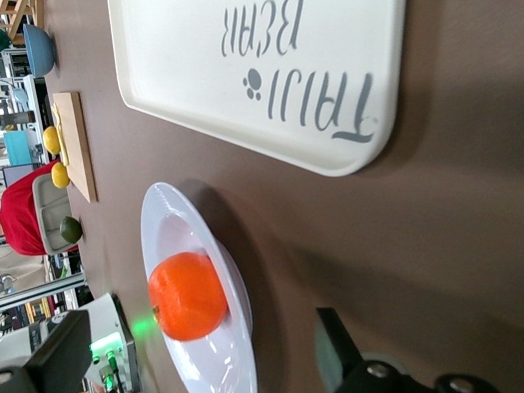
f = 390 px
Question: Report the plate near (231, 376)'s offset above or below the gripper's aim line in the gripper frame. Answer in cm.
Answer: Go 13.0 cm down.

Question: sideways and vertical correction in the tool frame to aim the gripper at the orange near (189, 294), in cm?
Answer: Move 2.0 cm left and 5.3 cm down.

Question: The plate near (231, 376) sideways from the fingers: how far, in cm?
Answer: About 1.4 cm right, I think.

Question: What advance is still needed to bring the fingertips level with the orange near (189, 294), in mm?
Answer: Around 139 mm to go.

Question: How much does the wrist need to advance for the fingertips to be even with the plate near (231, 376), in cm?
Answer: 14.8 cm forward.

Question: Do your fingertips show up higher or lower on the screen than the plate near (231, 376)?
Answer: In the photo, the fingertips appear higher than the plate near (231, 376).

